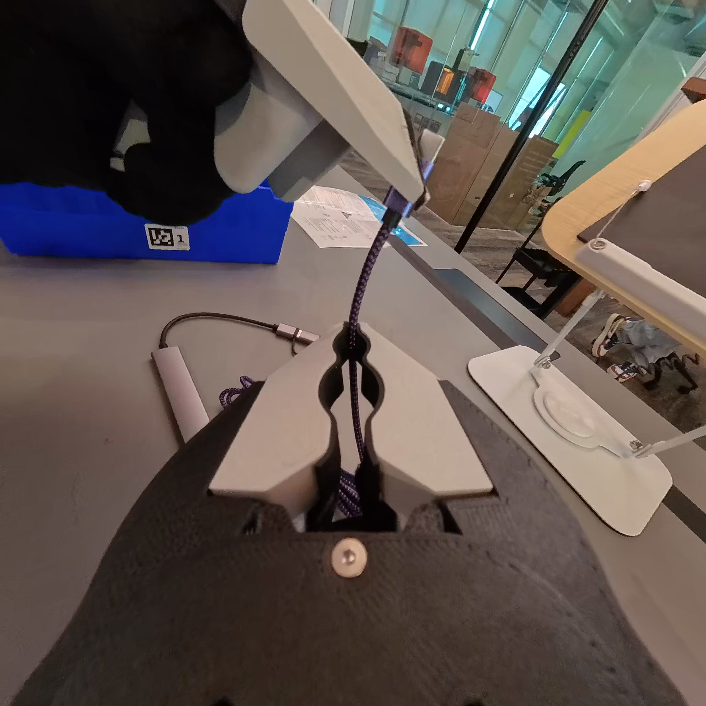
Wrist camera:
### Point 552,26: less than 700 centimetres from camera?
yes

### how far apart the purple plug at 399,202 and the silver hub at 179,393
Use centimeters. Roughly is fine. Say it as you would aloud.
twenty-two centimetres

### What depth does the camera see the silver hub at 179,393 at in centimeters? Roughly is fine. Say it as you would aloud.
twenty-four centimetres

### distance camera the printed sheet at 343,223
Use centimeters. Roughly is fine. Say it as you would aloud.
sixty centimetres

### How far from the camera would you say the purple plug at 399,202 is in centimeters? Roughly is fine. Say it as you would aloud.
ten centimetres

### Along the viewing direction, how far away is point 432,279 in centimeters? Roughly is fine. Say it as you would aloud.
fifty-four centimetres

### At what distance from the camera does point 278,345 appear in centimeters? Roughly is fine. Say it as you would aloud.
thirty-one centimetres

